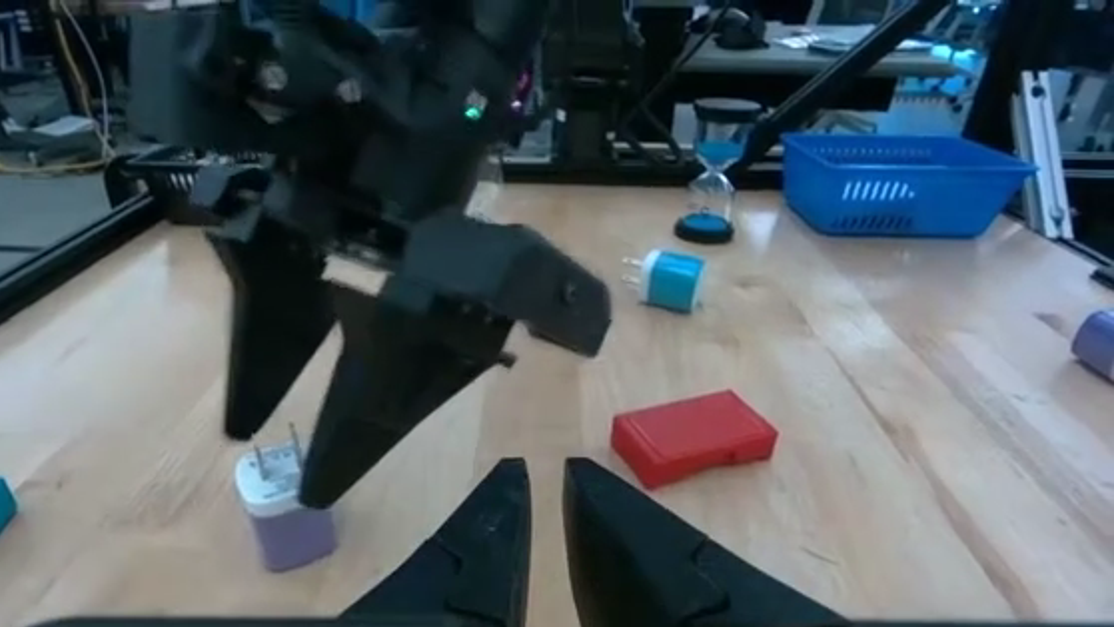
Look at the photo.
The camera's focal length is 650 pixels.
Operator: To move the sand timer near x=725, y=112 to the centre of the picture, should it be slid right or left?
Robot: left
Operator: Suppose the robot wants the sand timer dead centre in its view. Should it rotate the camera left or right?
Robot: right
